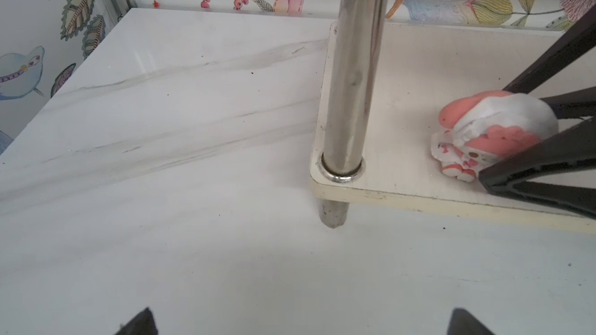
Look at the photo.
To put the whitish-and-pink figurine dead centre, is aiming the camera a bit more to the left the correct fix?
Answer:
no
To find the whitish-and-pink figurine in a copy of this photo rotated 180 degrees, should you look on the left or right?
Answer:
left
